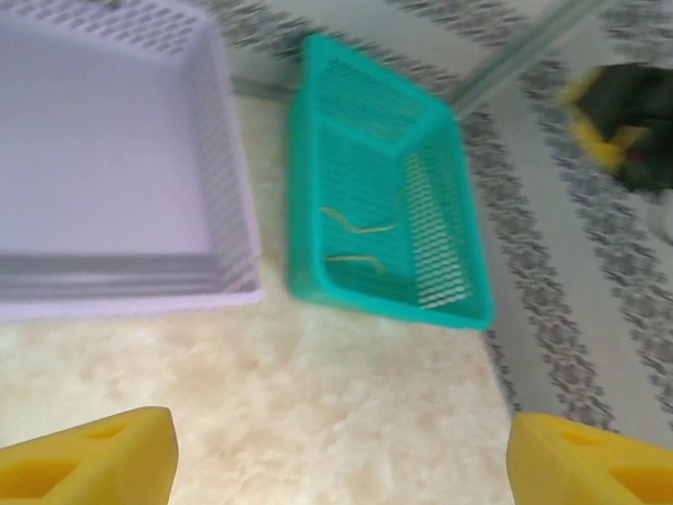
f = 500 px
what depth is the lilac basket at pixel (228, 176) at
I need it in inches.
About 19.4 in from the camera.
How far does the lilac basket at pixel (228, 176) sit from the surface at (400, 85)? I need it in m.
It comes to 0.311 m.
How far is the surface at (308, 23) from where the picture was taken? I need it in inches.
About 24.0 in from the camera.
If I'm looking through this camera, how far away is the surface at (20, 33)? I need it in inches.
Its depth is about 19.0 in.
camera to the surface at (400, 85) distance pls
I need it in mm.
680 mm or so.
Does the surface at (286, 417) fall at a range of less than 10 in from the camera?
no
